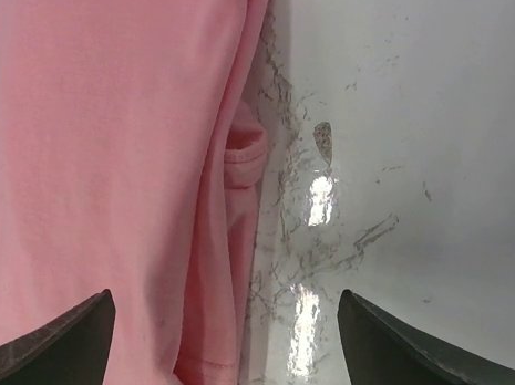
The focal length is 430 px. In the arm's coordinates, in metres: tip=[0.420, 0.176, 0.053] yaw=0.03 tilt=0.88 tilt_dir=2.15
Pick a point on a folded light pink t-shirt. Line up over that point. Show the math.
Folded light pink t-shirt: at (89, 144)
Where the gripper would land: (275, 281)
Error right in the image ≈ -0.072 m
Error up in the image ≈ 0.057 m
Image right, in the arm's axes = (cos(yaw), sin(yaw)) = (cos(0.03), sin(0.03)) = (1.000, 0.030)
Image up, in the arm's axes = (-sin(yaw), cos(yaw)) = (-0.030, 1.000)
Move = error right × image right + error up × image up = -0.072 × (1.000, 0.030) + 0.057 × (-0.030, 1.000) = (-0.074, 0.055) m
Goal = tip + move = (0.420, 0.176) + (-0.074, 0.055) = (0.346, 0.231) m
Length of the move = √((-0.074)² + 0.055²) = 0.092 m
Lined up before moving (within 0.02 m)? 0.092 ≥ 0.02, so no
